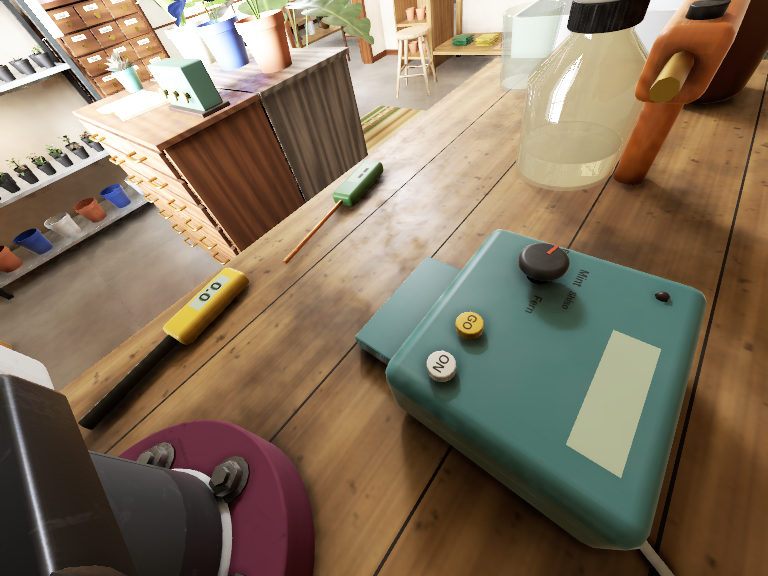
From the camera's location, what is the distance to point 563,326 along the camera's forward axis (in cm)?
19.3

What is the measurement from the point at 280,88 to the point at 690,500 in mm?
1279

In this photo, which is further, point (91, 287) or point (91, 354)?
point (91, 287)

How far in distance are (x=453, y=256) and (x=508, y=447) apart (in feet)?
0.729

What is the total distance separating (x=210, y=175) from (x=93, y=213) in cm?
180.4

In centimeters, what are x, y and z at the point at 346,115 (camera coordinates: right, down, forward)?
(-16.0, -73.5, 127.9)

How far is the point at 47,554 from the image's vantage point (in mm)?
54

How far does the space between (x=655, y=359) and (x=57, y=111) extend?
316.4 centimetres

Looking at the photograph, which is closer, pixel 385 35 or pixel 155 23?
pixel 155 23

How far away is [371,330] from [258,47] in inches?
48.81

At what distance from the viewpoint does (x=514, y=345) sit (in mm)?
191

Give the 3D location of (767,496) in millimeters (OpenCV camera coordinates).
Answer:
(227, 123, 178)

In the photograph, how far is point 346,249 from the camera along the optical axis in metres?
0.384

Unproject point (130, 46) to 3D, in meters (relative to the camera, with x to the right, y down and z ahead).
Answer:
(-1.618, -1.541, 1.915)

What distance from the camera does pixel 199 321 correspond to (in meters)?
0.328

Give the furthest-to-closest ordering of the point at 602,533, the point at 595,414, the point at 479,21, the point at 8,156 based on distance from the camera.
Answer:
the point at 479,21
the point at 8,156
the point at 595,414
the point at 602,533

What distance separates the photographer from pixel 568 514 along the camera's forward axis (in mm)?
145

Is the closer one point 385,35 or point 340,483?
point 340,483

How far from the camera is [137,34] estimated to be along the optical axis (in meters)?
1.918

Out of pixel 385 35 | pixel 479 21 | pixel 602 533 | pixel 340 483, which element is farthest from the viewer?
pixel 385 35

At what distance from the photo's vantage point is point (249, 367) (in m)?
0.298

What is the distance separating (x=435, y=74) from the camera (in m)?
2.868

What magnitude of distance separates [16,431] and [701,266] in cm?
44.1
